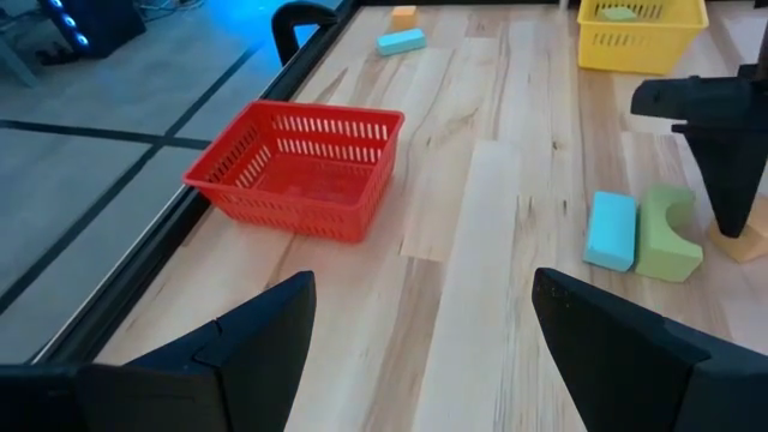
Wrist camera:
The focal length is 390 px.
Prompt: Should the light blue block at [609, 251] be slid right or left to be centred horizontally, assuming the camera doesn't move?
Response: left

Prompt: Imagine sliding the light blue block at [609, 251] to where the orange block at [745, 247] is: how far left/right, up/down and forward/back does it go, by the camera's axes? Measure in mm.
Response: right by 87 mm, up by 3 mm and back by 7 mm

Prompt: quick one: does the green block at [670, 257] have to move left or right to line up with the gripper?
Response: left

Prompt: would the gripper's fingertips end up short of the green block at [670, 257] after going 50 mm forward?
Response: yep

